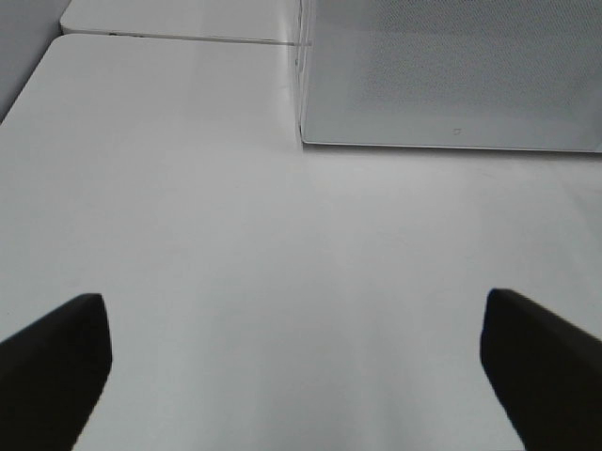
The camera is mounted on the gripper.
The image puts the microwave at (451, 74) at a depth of 0.44 m.
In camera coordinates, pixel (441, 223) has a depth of 0.45 m.
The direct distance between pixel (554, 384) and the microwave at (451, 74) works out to 0.39 m.
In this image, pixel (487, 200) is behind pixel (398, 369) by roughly 0.12 m.
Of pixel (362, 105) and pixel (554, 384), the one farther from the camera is pixel (362, 105).
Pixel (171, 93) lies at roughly 0.58 m from the camera.
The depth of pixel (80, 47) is 0.64 m.
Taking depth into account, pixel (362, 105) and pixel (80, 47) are 0.42 m apart.
